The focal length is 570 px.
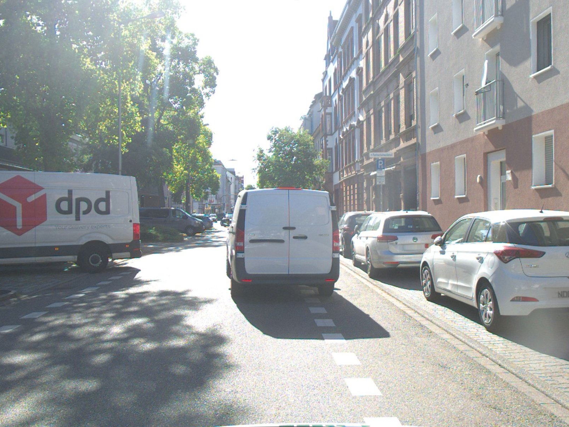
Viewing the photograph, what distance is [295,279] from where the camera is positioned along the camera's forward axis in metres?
9.47

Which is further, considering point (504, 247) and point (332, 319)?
point (332, 319)

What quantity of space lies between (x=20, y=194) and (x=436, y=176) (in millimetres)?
15735

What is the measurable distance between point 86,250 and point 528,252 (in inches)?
463

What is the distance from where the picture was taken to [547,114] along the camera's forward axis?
1417 centimetres

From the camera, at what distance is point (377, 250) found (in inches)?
508

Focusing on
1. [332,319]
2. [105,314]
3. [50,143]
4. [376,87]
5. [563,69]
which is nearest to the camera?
[332,319]

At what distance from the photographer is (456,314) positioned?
8.54 metres

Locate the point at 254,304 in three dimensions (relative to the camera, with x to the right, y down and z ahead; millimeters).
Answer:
(-494, 1432, 9499)

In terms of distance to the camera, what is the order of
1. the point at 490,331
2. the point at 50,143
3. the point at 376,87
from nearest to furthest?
the point at 490,331 < the point at 50,143 < the point at 376,87

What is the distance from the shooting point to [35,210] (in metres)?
14.7

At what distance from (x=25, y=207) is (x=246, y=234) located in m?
7.92

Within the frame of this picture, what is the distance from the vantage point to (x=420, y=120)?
25114 millimetres

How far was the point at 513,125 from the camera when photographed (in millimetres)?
16085

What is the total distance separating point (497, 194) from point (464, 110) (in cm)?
338

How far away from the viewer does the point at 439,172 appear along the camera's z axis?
23.5 m

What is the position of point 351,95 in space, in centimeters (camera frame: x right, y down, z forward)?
(517, -864, 4382)

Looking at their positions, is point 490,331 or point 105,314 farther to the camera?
point 105,314

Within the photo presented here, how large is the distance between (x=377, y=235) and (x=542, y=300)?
20.5 feet

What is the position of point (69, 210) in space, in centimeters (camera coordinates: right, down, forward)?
(-559, -8, 1507)

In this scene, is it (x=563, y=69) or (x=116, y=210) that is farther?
(x=116, y=210)

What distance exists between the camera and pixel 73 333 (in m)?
7.59

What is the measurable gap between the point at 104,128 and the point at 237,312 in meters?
21.3
